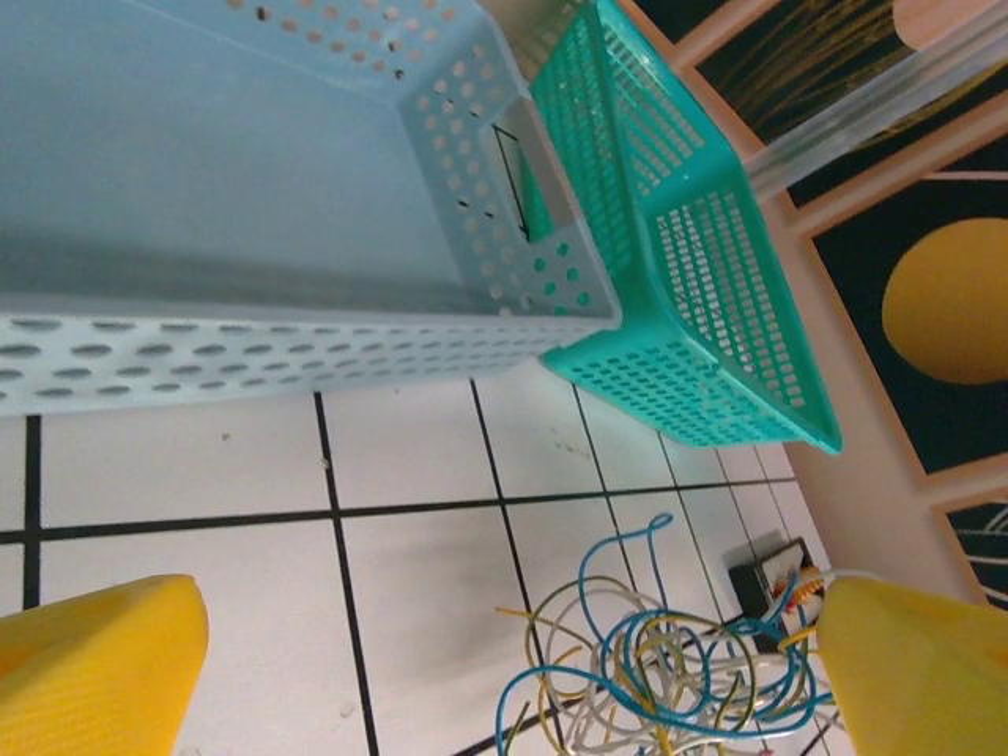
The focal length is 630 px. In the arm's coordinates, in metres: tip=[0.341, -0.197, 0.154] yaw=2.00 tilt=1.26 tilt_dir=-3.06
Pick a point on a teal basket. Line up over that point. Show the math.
Teal basket: pixel (709, 361)
Spot straight below the gripper: (138, 717)
Offset right in the image ≈ 0.191 m
Offset up in the image ≈ 0.178 m
Image right, in the arm's axes = (cos(yaw), sin(yaw)) = (cos(2.00), sin(2.00)) = (-0.416, 0.909)
Image up, in the arm's axes = (-sin(yaw), cos(yaw)) = (-0.909, -0.416)
Move = offset right * image right + offset up * image up = 0.191 * (-0.416, 0.909) + 0.178 * (-0.909, -0.416) = (-0.241, 0.100) m
New position = tip + move = (0.341, -0.197) + (-0.241, 0.100) = (0.100, -0.097) m
Distance to move = sqrt((-0.241)^2 + 0.100^2) = 0.261 m
Lined up before the move (within 0.02 m)? 0.261 >= 0.02, so no
